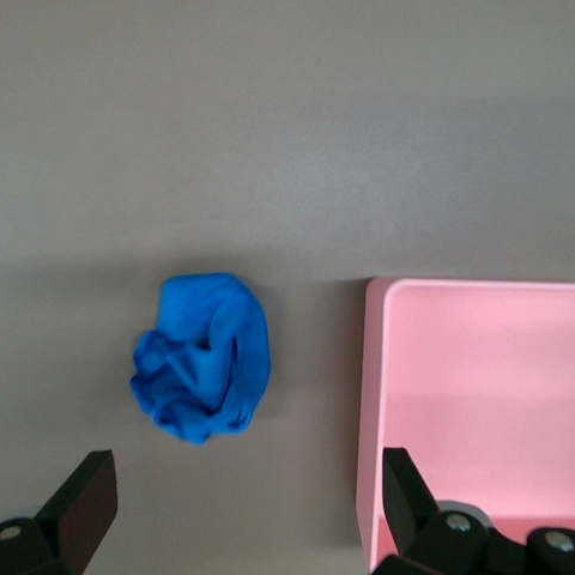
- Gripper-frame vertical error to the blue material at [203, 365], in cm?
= down by 2.3
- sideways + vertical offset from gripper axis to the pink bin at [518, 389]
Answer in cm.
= right by 22.4 / down by 5.7
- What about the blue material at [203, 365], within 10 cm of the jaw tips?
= No.
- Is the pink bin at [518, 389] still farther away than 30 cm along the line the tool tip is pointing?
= No.
